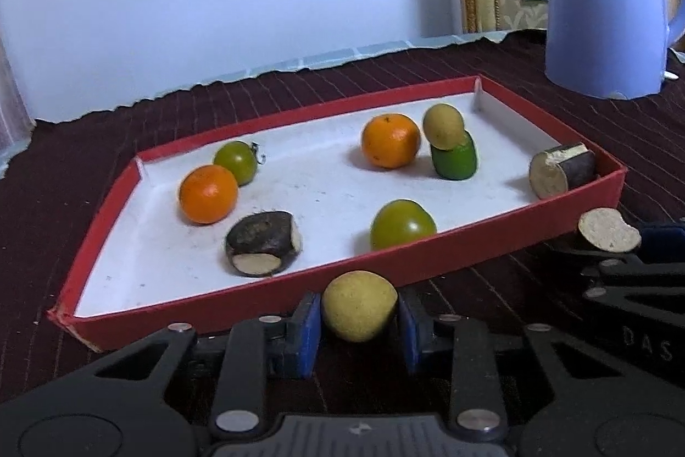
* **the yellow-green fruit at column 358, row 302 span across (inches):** 1.0
